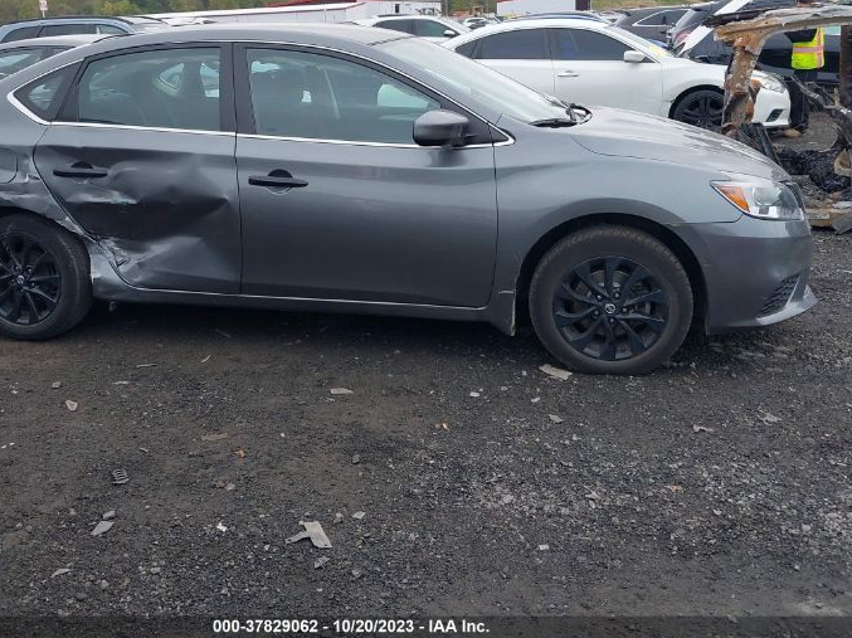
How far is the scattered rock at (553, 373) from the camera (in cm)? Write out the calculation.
Opposite edges: (539, 367), (569, 378)
Physical size: about 16.1 cm
Size in pixels = sqrt((569 - 539)^2 + (378 - 367)^2) = 32 px
Focal length: about 920 px
Depth = focal length * physical size / size in pixels = 920 * 16.1 / 32 = 462.9 cm
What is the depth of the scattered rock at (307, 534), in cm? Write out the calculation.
Opposite edges: (289, 539), (331, 547)
Physical size: about 15.4 cm
Size in pixels = sqrt((331 - 289)^2 + (547 - 539)^2) = 43 px
Depth = focal length * physical size / size in pixels = 920 * 15.4 / 43 = 329.5 cm
